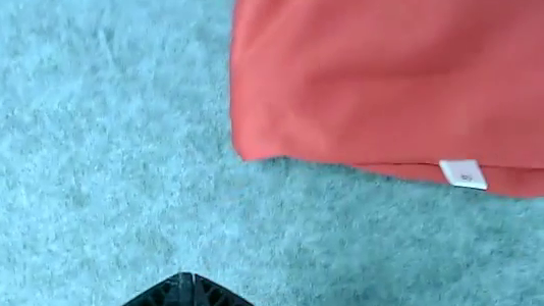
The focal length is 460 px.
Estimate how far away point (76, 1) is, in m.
0.207
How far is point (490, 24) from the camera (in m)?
0.205
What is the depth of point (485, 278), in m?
0.247
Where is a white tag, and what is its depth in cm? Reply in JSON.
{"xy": [460, 172], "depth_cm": 21.9}
